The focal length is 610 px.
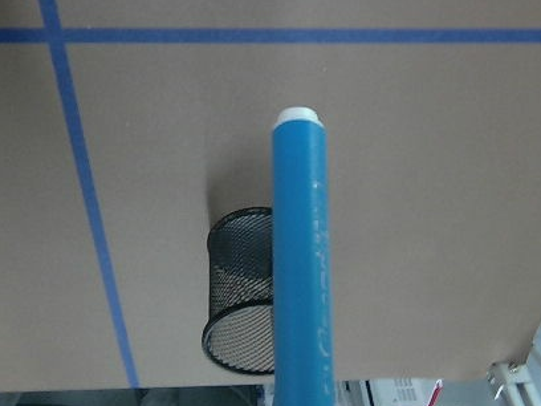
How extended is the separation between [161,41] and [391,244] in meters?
0.258

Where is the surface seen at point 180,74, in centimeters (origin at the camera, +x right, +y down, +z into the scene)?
(-5.7, -8.2, 38.9)

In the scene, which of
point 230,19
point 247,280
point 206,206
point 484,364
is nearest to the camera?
point 230,19

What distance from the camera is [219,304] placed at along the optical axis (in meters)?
0.433

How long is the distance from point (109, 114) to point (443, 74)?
222 mm

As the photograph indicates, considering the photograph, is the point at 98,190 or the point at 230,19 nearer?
the point at 230,19

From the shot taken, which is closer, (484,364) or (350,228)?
(350,228)

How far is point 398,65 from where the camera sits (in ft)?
1.296

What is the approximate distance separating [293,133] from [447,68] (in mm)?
272

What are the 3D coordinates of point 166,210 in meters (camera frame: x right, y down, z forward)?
(-0.080, 0.006, 0.471)

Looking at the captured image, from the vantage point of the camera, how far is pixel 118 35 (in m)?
0.367

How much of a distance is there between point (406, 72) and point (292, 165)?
26.7 cm

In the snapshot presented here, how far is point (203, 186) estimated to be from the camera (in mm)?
457

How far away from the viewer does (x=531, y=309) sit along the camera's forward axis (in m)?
0.589

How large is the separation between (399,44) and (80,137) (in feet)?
0.725

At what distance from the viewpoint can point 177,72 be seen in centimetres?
38.8

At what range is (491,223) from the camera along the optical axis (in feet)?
1.652

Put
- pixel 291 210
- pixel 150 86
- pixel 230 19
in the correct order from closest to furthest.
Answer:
1. pixel 291 210
2. pixel 230 19
3. pixel 150 86

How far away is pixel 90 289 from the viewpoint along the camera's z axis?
20.83 inches

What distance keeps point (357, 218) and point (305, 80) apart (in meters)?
0.139

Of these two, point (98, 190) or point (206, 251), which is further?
point (206, 251)

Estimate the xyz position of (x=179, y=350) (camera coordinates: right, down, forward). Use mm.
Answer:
(-89, 145, 600)

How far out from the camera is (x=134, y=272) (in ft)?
1.697
